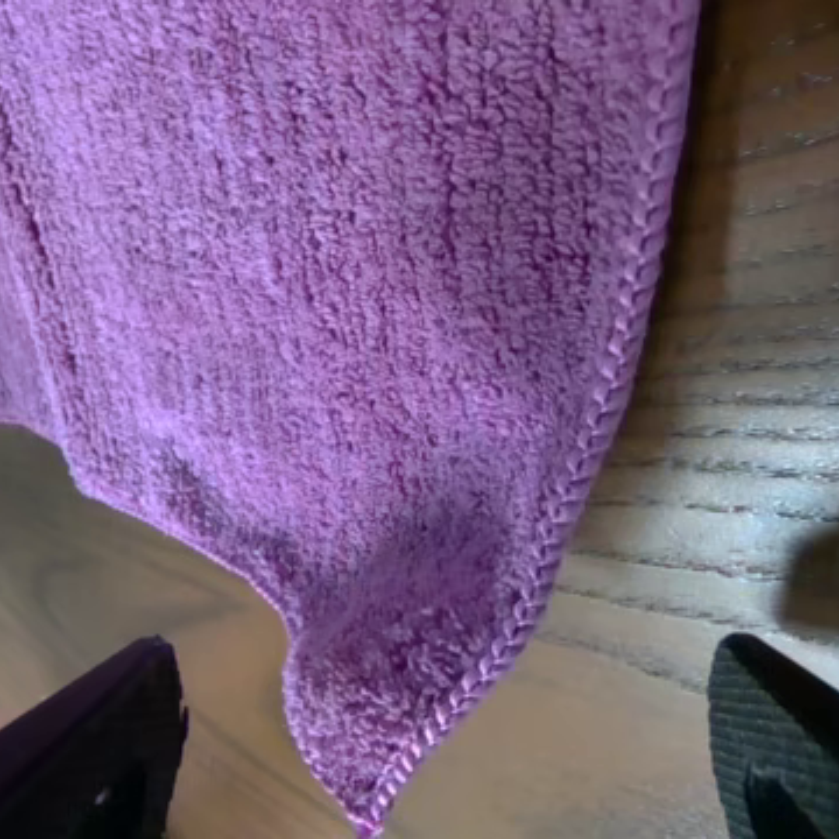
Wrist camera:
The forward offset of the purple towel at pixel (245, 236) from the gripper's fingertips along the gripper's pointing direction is 5.9 cm.
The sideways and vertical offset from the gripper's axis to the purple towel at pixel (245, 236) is 3.3 cm left and 4.5 cm up.
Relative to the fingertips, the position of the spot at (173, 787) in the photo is lower.
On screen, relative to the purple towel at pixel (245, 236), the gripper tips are lower.
